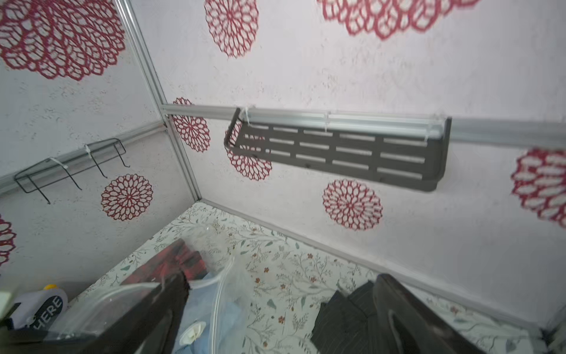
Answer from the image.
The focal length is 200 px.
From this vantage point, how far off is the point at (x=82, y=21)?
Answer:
579 mm
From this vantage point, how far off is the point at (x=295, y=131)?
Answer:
520 mm
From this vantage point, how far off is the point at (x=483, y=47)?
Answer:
311 mm
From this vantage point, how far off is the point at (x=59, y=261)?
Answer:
626 mm
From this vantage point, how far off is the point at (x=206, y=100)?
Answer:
668 mm
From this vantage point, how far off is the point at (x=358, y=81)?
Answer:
420 mm
